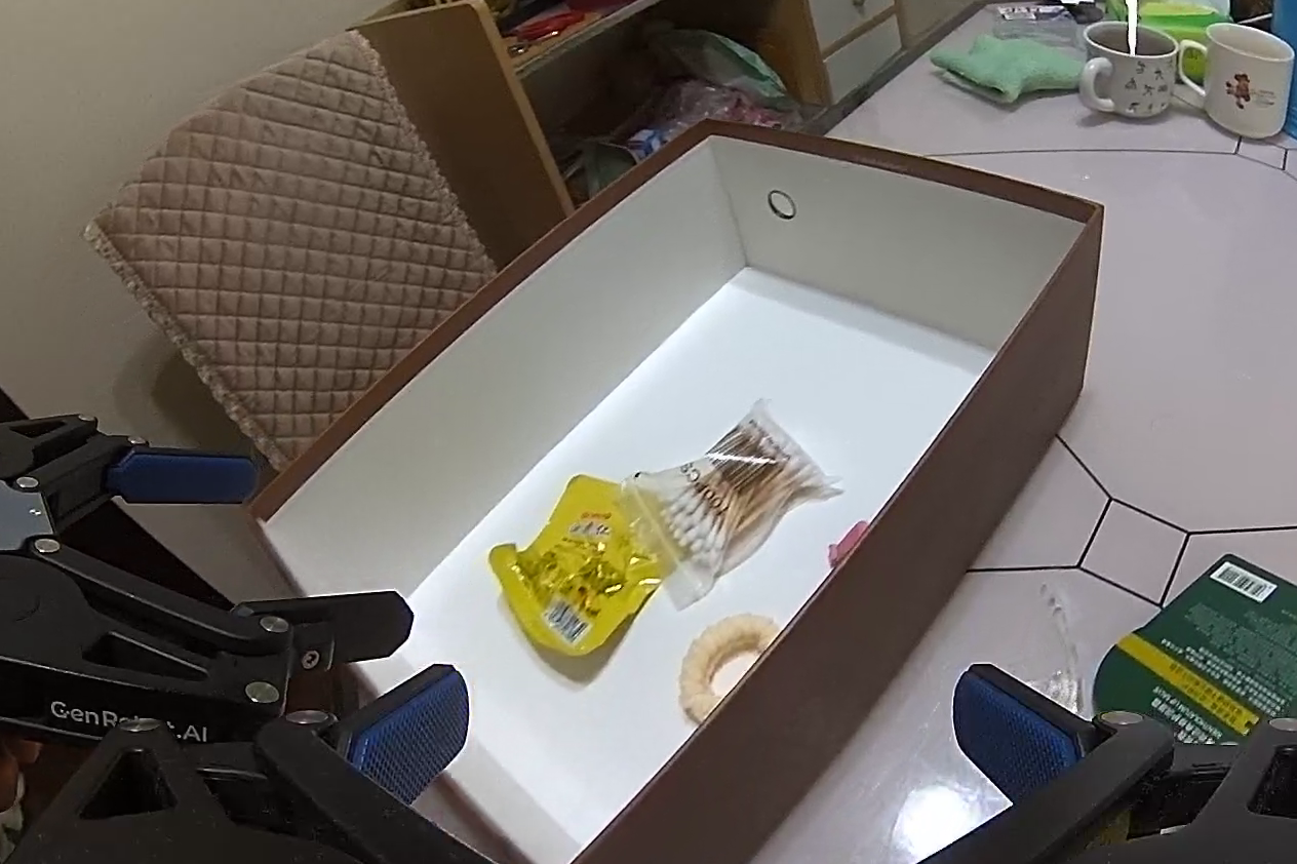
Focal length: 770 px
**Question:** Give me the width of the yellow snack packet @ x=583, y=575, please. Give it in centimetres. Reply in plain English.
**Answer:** The width across the yellow snack packet @ x=583, y=575 works out to 7.4 centimetres.

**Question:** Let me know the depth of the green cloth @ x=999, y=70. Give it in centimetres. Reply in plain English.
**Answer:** The distance between the lens and the green cloth @ x=999, y=70 is 57.0 centimetres.

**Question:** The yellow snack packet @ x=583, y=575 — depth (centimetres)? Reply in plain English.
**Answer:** The yellow snack packet @ x=583, y=575 appears at a camera distance of 36.0 centimetres.

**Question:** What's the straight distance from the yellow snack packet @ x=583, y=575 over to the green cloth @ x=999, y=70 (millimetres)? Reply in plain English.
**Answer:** The estimated distance from the green cloth @ x=999, y=70 to the yellow snack packet @ x=583, y=575 is 569 millimetres.

